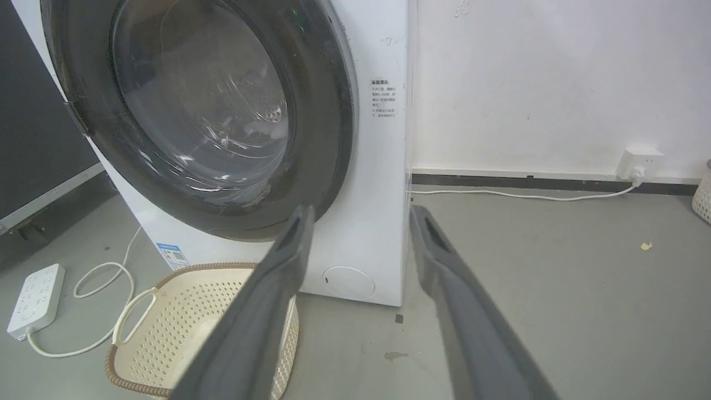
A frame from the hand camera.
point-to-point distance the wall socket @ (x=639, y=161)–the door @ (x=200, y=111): 1.179 m
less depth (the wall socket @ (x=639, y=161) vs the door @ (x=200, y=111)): the door
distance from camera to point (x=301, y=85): 0.321 m
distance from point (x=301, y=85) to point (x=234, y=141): 0.224 m
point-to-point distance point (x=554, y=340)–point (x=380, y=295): 0.359 m
